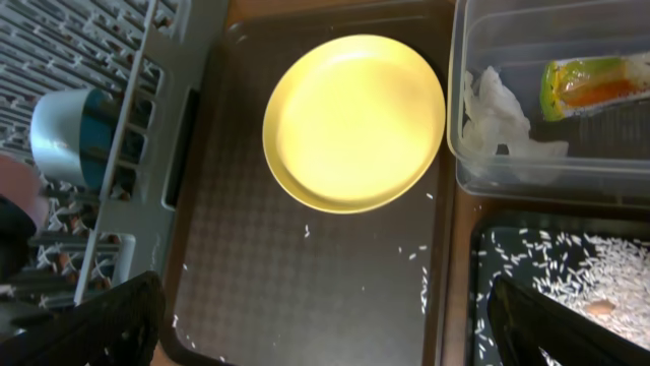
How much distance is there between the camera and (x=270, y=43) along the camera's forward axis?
0.403 m

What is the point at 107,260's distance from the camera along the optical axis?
31.9cm

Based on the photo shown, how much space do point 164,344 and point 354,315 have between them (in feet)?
0.718

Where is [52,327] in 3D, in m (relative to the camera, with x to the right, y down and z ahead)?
(-0.053, 0.029, 0.064)

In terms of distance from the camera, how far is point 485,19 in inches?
9.93

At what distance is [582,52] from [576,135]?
0.239 feet

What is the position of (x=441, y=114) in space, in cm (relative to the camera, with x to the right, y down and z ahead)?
(11.1, -6.2, 30.5)

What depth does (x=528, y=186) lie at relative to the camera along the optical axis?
26.6cm

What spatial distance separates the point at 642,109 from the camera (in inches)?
10.15

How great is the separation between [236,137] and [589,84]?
0.341m

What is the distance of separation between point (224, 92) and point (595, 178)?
1.236 ft

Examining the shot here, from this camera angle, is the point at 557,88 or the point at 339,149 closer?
the point at 557,88

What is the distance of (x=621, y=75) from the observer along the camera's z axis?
252mm

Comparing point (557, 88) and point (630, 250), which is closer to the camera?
point (630, 250)

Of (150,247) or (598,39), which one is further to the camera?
(150,247)

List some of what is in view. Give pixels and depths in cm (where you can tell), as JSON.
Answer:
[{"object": "yellow plate", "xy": [353, 122], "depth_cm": 34.3}, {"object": "black tray", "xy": [507, 254], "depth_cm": 27.0}, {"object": "clear tub", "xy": [609, 153]}, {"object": "crumpled white tissue", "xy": [494, 113], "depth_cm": 27.8}]

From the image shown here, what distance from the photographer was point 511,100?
11.00 inches

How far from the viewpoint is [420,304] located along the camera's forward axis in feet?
0.934
